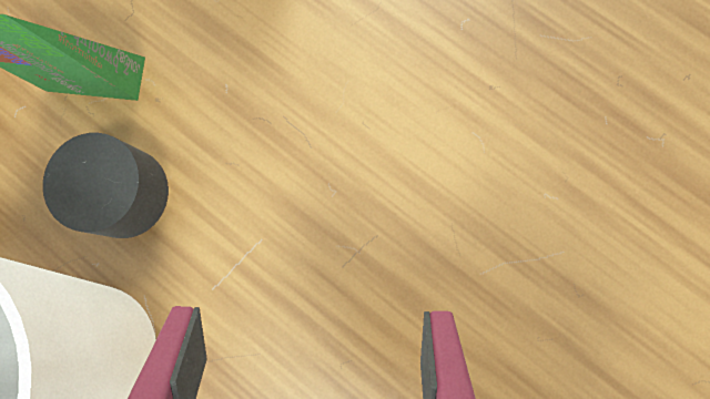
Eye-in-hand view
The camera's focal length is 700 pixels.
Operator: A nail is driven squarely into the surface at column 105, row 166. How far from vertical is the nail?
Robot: ~0°
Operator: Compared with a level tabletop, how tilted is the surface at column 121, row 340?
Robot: ~84°
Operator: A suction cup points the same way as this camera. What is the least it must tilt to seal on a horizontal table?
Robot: ~10°
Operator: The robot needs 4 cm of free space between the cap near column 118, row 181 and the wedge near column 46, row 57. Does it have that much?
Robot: no
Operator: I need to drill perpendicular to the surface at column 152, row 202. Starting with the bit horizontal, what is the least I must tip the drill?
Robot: ~0°
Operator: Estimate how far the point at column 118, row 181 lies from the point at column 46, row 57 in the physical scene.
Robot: ~5 cm
